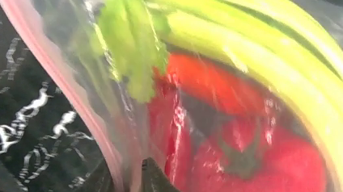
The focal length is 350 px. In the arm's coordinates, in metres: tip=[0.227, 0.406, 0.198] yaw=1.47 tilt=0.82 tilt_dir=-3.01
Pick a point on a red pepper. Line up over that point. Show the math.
Red pepper: at (266, 173)
Where the gripper would land: (173, 125)
Gap right in the picture ≈ 0.075 m
Gap up in the picture ≈ -0.031 m
Picture right, in the arm's axes = (cos(yaw), sin(yaw)) = (cos(1.47), sin(1.47)) = (0.101, 0.995)
Picture up, in the arm's axes = (-sin(yaw), cos(yaw)) = (-0.995, 0.101)
Move = gap right · picture right + gap up · picture up = 0.075 · (0.101, 0.995) + (-0.031) · (-0.995, 0.101) = (0.038, 0.071) m
Goal = tip + move = (0.227, 0.406) + (0.038, 0.071) = (0.265, 0.477) m
Distance to move = √(0.038² + 0.071²) = 0.081 m
Lined up before the move (within 0.02 m)? 0.081 ≥ 0.02, so no
